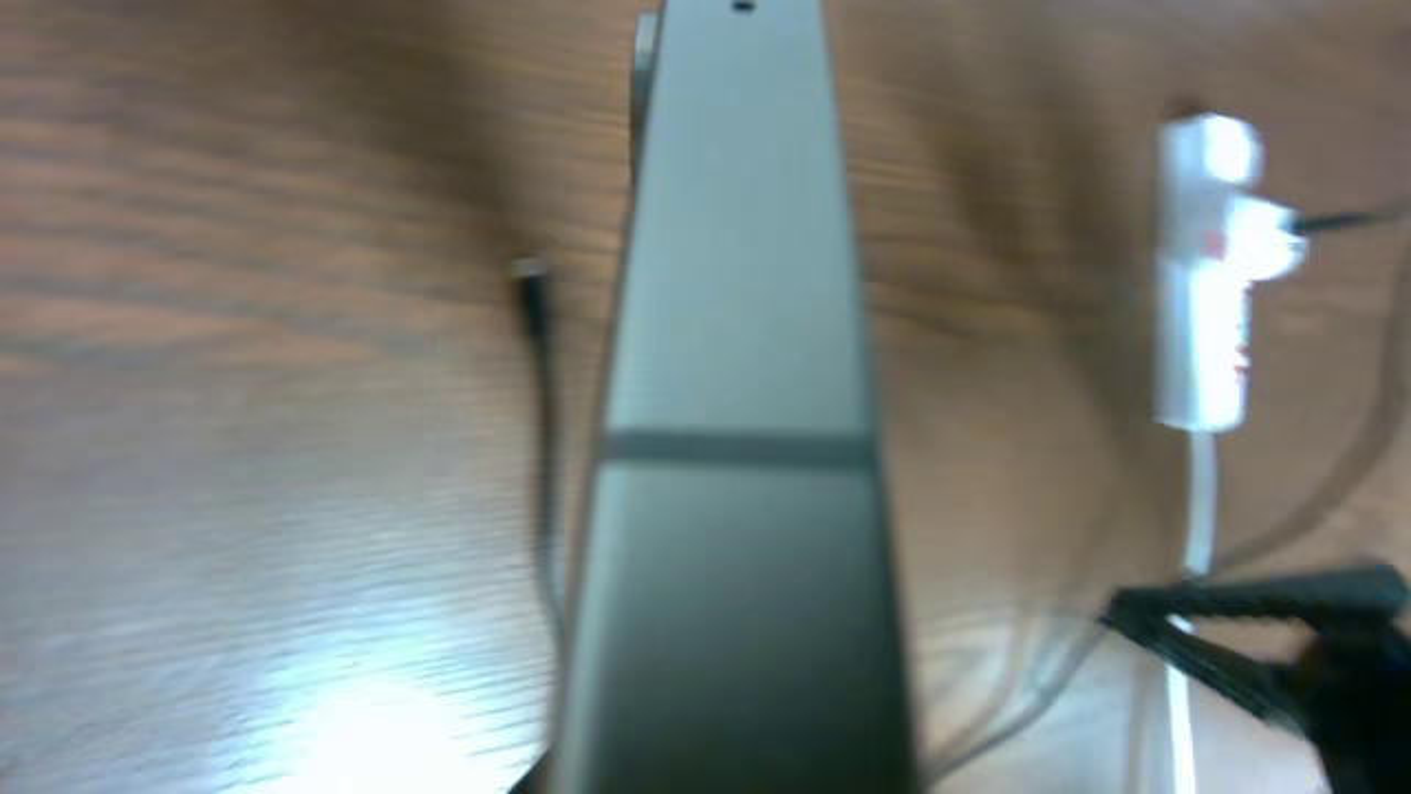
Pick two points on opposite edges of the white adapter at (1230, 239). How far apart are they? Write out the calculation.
Actual size ≈ 20.5 cm
Endpoints: (1227, 429), (1233, 120)
Size in pixels = √((1233 - 1227)² + (429 - 120)²) = 309 px
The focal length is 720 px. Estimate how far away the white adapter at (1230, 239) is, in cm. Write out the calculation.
Depth = focal length · actual size / size in pixels = 720 · 20.5 / 309 = 47.8 cm
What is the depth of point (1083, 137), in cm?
42.8
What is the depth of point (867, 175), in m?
0.35
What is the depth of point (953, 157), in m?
0.38
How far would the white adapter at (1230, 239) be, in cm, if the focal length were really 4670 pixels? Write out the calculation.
Depth = focal length · actual size / size in pixels = 4670 · 20.5 / 309 = 309.8 cm
